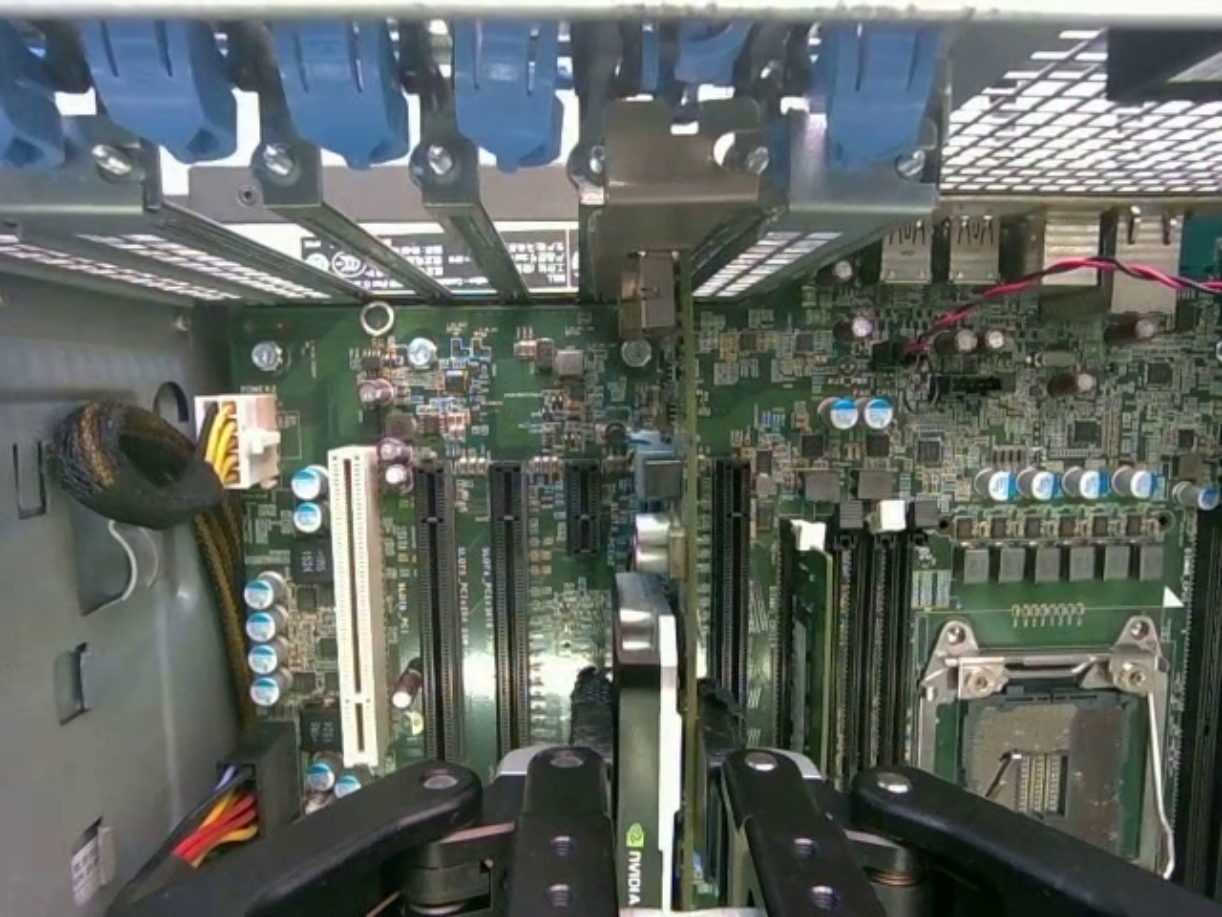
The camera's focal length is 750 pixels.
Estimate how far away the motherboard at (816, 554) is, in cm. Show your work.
Real span ≈ 27.3 cm
Edge pixels: (247, 510), (1191, 584)
Span in pixels = √((1191 − 247)² + (584 − 510)²) = 947 px
Depth = focal length × real span / span in pixels = 750 × 27.3 / 947 = 21.6 cm
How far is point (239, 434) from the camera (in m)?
0.18
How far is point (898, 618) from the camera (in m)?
0.22
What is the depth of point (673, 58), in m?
0.09
